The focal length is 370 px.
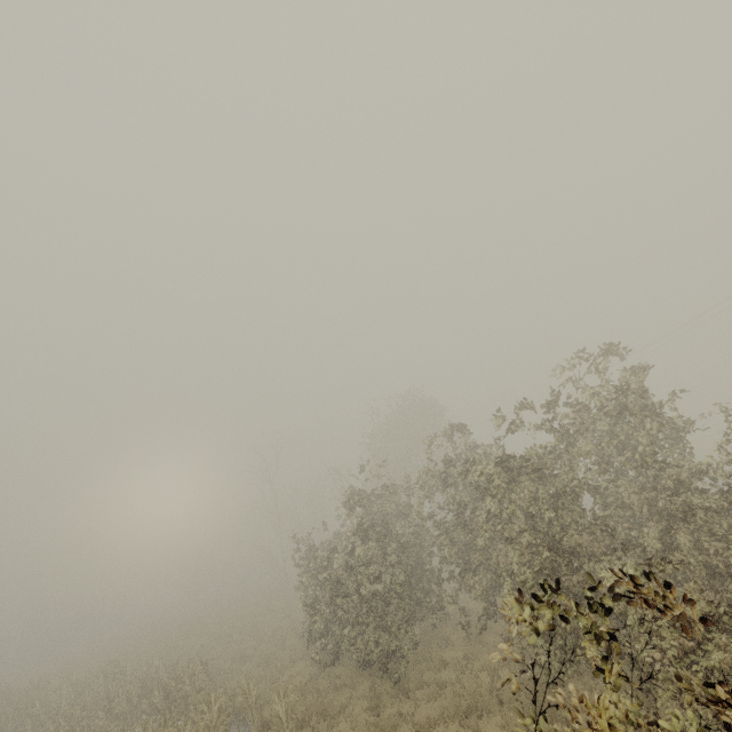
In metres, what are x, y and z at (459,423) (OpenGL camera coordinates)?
(3.80, -2.35, -14.92)

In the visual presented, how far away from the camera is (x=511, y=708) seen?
29.4 feet

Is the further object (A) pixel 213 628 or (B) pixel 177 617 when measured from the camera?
(B) pixel 177 617

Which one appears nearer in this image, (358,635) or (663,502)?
(663,502)

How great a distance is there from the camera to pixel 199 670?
15031 mm

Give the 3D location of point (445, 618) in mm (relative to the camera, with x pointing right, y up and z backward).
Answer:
(2823, -8958, -13000)

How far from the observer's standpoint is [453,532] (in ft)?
43.3

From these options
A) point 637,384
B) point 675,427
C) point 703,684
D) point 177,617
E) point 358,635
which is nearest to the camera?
point 703,684

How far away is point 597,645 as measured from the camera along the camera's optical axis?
237 centimetres

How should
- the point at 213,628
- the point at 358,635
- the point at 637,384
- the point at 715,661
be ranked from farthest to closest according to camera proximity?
the point at 213,628, the point at 358,635, the point at 637,384, the point at 715,661

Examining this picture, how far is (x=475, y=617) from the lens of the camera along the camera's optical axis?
14250mm

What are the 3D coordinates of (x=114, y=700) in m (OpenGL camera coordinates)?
(-9.84, -13.11, -14.34)

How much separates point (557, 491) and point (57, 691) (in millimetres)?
28102

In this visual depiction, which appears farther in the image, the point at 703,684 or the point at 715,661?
the point at 715,661

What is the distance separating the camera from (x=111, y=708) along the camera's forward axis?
15258 millimetres

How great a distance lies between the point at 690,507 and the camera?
7.57 meters
